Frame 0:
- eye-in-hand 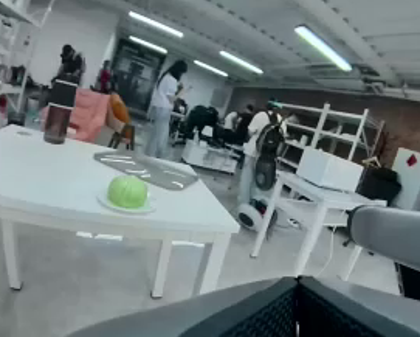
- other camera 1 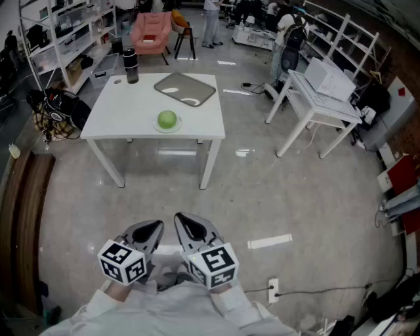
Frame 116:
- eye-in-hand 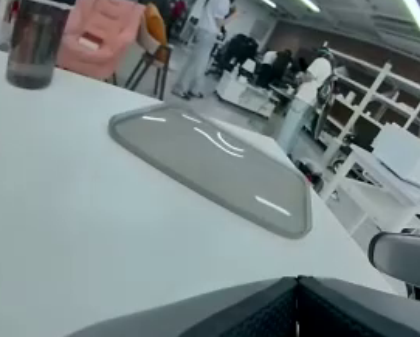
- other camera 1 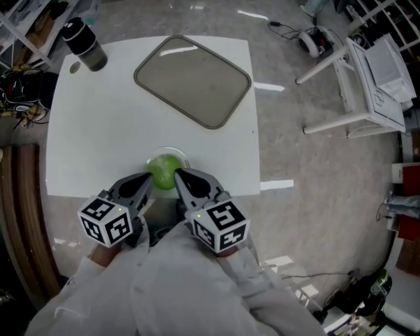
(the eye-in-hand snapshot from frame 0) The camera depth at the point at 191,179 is 3 feet.
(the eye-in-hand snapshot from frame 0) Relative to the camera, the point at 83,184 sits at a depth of 2 feet.
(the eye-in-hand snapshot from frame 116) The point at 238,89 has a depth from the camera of 12 feet.
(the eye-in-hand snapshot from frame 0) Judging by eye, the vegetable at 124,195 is 2 feet from the camera.
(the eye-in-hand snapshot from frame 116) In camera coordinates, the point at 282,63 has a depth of 16 feet.
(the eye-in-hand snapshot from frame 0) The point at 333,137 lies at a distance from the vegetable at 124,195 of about 14 feet.
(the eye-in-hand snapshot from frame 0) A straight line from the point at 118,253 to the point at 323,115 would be 13 feet long.
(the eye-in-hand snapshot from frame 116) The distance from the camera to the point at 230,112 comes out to 11 feet.
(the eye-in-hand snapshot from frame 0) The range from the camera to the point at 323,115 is 13 feet.
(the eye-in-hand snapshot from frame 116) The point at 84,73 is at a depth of 6 feet.
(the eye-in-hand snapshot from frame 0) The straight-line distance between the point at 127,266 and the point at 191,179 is 3 feet.
